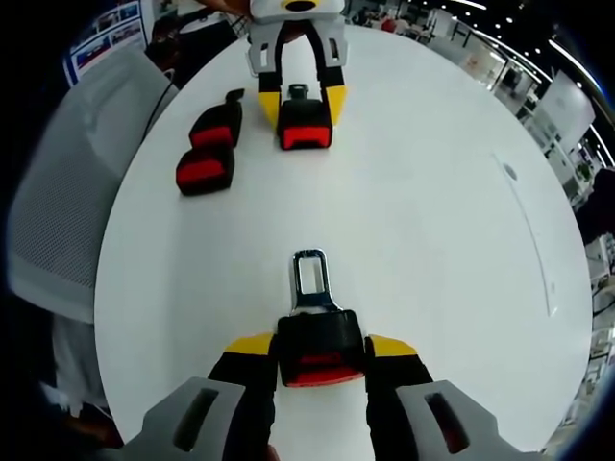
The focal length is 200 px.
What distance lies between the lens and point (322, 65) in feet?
0.503

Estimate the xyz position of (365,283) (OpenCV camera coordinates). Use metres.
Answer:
(0.038, 0.034, 0.145)

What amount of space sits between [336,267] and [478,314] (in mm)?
146

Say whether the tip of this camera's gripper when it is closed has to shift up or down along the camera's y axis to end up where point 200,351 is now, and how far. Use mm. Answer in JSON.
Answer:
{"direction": "down", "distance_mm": 23}

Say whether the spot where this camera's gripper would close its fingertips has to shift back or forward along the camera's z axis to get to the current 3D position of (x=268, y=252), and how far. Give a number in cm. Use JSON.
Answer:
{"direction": "forward", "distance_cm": 2.5}

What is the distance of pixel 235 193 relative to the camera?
0.170 metres

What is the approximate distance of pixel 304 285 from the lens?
141mm

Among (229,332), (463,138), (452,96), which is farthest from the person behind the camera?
(452,96)

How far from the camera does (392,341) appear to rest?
0.293 feet

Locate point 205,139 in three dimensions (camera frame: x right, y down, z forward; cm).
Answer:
(-11.0, -9.9, 16.7)

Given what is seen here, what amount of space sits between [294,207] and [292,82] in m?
0.252

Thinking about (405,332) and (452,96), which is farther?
(452,96)

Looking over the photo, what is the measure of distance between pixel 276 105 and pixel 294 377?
0.227 m

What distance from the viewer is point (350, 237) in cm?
15.8

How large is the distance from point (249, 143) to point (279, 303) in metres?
0.165

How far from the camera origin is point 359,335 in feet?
0.354

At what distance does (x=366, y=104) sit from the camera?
9.47 inches

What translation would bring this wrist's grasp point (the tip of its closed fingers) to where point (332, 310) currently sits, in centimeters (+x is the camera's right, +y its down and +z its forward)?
(0.8, -1.4, 0.2)

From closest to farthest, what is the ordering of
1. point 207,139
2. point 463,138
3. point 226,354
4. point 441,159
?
point 226,354 < point 207,139 < point 441,159 < point 463,138

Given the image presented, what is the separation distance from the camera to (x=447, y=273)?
0.490 ft

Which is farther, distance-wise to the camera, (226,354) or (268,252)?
(268,252)

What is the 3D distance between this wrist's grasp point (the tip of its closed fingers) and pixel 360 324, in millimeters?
30

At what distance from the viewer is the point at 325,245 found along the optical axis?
15.5 cm

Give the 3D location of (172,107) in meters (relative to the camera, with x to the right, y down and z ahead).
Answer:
(-0.256, -0.238, 0.244)

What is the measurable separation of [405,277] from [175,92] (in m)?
0.510

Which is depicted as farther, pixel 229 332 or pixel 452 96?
pixel 452 96

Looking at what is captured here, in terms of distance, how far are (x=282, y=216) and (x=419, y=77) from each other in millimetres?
508
